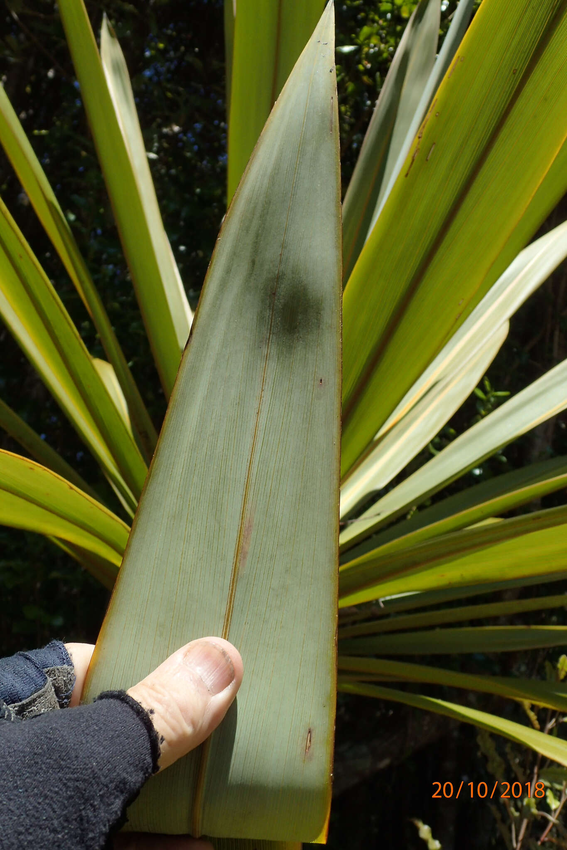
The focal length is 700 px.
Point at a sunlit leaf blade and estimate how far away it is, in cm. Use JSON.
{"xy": [254, 492], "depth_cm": 21.9}
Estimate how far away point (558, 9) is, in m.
0.25
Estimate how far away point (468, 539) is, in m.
0.30
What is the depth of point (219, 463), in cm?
22.0
